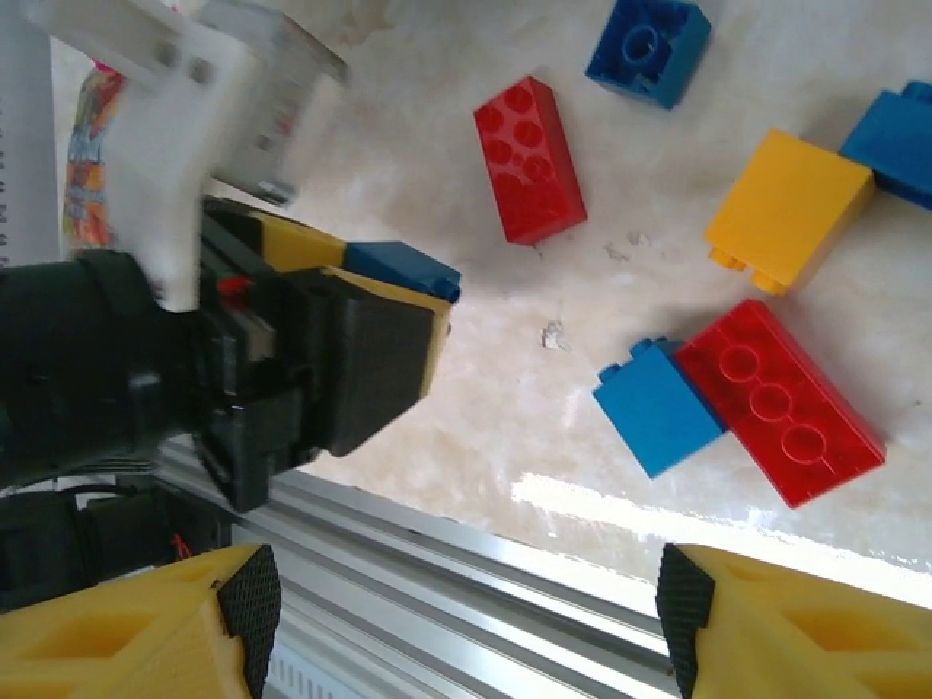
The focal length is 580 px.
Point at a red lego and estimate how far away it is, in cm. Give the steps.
Location: (539, 197)
Endpoints: (508, 89), (549, 235)
Span in the image = sqrt((549 - 508)^2 + (235 - 89)^2) = 152 px
Actual span ≈ 6.5 cm
Distance from the camera = focal length * actual span / span in the image = 580 * 6.5 / 152 = 24.8 cm
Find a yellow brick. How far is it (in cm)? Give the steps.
Location: (797, 195)
Endpoints: (738, 180), (833, 241)
Span in the image = sqrt((833 - 738)^2 + (241 - 180)^2) = 113 px
Actual span ≈ 3.4 cm
Distance from the camera = focal length * actual span / span in the image = 580 * 3.4 / 113 = 17.5 cm
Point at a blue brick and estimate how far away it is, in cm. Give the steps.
Location: (651, 44)
Endpoints: (606, 27), (696, 65)
Span in the image = sqrt((696 - 606)^2 + (65 - 27)^2) = 98 px
Actual span ≈ 3.6 cm
Distance from the camera = focal length * actual span / span in the image = 580 * 3.6 / 98 = 21.3 cm
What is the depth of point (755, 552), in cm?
21.4
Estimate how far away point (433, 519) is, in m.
0.317
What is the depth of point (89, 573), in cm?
43.2
